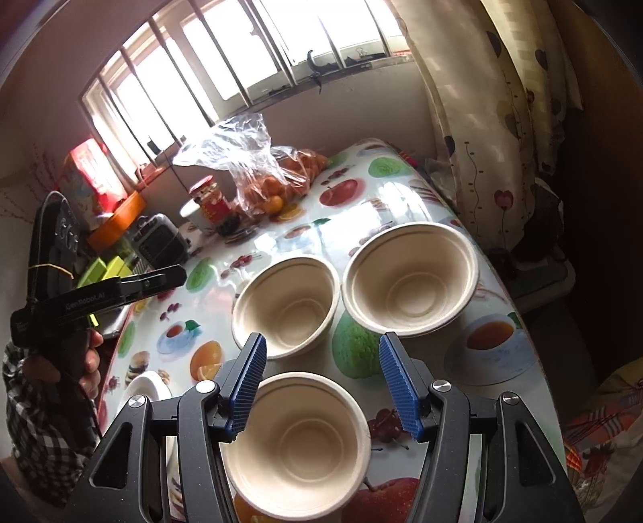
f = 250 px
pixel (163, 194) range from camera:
74.1 cm
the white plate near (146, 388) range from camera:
28.9 cm
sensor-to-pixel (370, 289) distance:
25.6 cm
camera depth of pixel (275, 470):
16.8 cm
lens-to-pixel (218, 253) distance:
50.0 cm
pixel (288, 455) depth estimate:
18.7 cm
